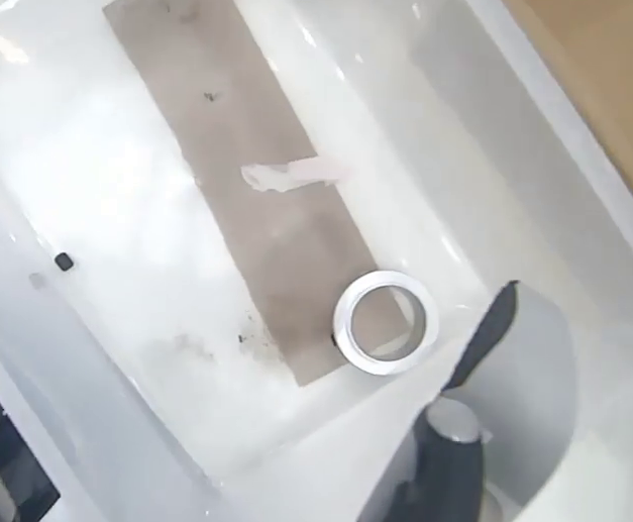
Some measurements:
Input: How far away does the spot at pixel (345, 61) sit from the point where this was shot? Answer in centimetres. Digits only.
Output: 25
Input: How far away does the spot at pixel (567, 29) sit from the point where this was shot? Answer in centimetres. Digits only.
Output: 27
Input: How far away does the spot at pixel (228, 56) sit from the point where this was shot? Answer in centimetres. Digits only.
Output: 24
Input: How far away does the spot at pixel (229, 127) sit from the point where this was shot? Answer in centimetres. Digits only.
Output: 24
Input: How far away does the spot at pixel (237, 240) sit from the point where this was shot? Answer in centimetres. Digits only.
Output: 24
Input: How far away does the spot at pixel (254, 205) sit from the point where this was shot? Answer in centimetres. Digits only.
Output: 24
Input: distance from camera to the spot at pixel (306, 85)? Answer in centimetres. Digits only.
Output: 25
